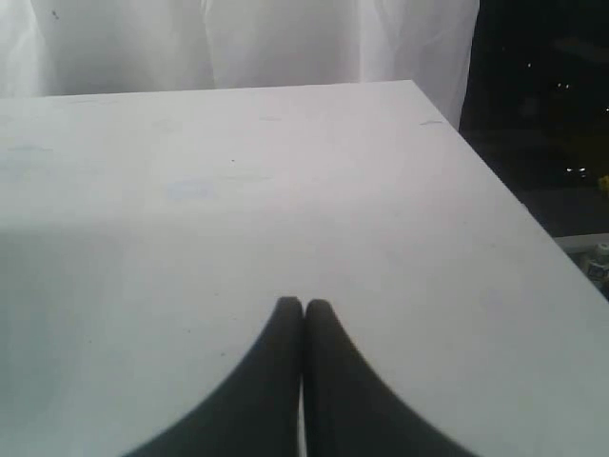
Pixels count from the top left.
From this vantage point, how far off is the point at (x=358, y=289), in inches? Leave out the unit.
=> 13.6
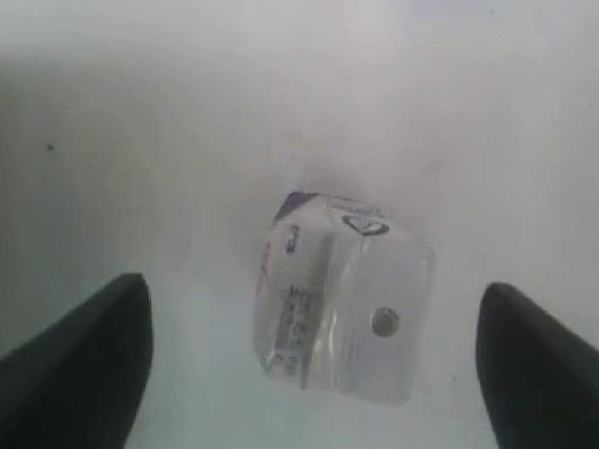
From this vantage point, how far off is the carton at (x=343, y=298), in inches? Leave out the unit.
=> 6.0
